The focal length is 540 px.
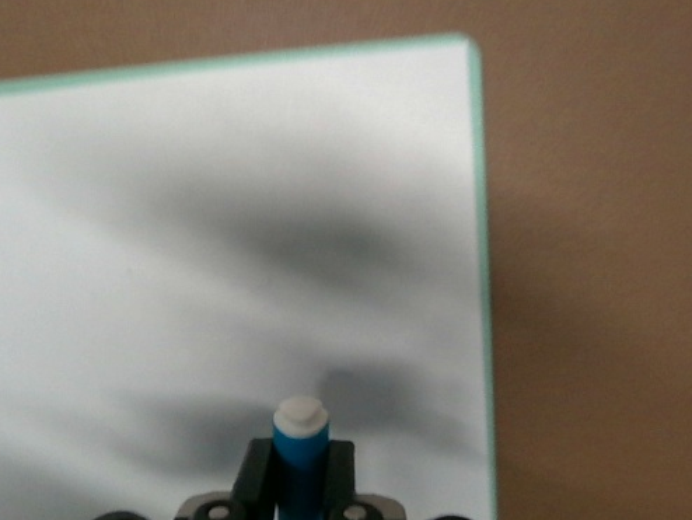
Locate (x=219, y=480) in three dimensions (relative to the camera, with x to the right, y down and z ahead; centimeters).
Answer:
(-5.0, 8.6, 20.9)

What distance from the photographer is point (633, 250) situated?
19.7 cm

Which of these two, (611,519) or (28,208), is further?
(611,519)

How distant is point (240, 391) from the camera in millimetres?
203

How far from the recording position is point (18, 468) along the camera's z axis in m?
0.208

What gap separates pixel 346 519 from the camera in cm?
11.3

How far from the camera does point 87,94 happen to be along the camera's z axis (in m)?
0.185

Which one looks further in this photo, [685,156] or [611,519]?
[611,519]

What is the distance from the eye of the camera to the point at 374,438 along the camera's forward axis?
0.206m

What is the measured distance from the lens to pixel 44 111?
18.6 cm

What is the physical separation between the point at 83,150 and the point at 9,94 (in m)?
0.031

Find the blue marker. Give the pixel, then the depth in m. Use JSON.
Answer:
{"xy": [304, 502], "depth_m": 0.147}

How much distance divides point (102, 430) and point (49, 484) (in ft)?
0.108

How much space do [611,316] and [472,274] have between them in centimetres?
5.6

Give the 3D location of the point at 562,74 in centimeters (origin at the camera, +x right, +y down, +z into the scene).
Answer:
(7.4, -6.3, 18.7)

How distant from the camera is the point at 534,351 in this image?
0.203m

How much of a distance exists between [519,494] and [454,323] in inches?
3.04
